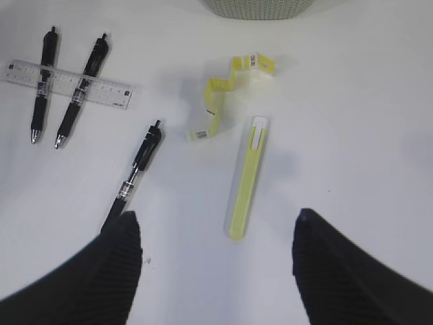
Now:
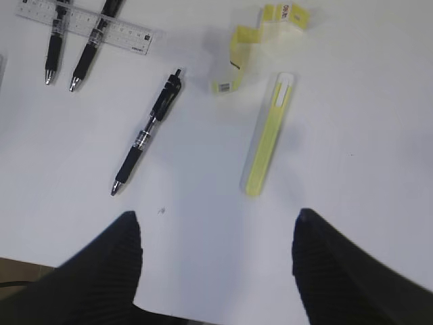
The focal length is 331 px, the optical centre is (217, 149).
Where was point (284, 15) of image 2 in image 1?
[252, 63]
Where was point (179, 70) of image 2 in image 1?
[159, 121]
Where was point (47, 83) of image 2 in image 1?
[33, 142]
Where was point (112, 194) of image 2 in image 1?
hidden
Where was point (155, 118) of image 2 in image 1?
[138, 169]
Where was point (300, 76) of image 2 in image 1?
[273, 118]
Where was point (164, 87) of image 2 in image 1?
[145, 138]
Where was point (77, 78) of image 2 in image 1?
[62, 136]
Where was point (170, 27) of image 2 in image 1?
[148, 81]
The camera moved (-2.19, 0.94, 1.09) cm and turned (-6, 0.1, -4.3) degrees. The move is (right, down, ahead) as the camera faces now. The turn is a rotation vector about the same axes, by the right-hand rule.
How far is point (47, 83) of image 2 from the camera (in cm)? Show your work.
Match in image 1: (33, 142)
Lens distortion: small
Without the rotation = (33, 142) rotated by (6, -0.1, 4.3) degrees = (33, 93)
Parallax in x = 33 - 47 = -14 px
Pixels from centre = 33 - 217 = -184 px
Depth = (focal length * move right - pixels from centre * move ahead) / parallax = (331 * (-2.19) - (-184) * 1.09) / (-14) = (-724.89 - (-200.56)) / (-14) = -524.33 / (-14) = 37.5 cm
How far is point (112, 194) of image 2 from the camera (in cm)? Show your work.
Match in image 1: hidden, so can't triangulate
Estimated depth: about 33.9 cm
